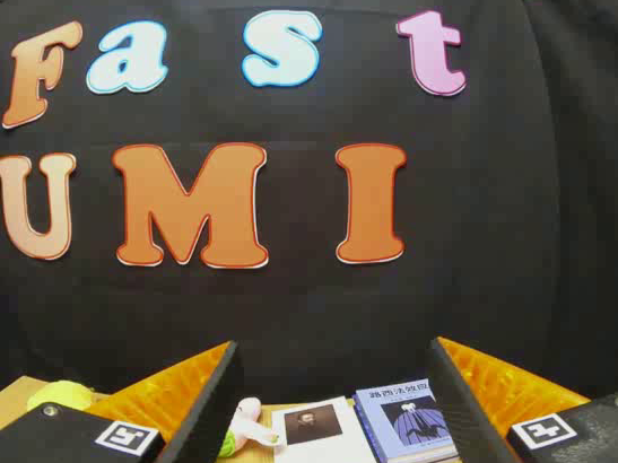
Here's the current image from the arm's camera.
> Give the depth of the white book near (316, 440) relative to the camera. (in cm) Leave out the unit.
55.5
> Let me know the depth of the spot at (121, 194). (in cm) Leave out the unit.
78.4
